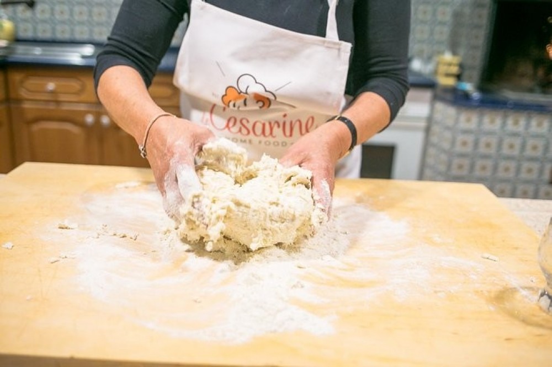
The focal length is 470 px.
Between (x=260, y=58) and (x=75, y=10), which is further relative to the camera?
(x=75, y=10)

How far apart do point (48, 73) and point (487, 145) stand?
200cm

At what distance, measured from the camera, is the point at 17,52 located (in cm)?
232

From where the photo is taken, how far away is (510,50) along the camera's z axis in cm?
234

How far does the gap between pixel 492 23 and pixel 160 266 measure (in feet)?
7.02

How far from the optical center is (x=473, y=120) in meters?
2.14

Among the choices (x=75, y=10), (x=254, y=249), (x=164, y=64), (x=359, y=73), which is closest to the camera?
(x=254, y=249)

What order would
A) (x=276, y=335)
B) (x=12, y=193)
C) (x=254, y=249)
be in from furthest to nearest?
(x=12, y=193)
(x=254, y=249)
(x=276, y=335)

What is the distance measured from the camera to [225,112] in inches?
44.5

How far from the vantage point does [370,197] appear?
109 centimetres

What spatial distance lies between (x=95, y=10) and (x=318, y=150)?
216 cm

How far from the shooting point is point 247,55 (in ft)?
3.54

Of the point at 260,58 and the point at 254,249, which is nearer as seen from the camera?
the point at 254,249

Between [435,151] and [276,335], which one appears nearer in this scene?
[276,335]

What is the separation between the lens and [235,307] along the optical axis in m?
0.63

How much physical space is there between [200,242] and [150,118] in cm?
27

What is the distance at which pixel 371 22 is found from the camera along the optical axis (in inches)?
43.9

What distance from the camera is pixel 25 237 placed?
31.5 inches

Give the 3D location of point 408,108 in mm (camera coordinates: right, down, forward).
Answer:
(625, -355, 2227)

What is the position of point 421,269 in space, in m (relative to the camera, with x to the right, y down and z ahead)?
(0.24, 0.14, 0.77)

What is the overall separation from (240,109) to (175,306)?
0.60 metres

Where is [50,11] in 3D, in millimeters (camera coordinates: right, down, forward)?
(-1234, -944, 2586)

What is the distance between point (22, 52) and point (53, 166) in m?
1.50
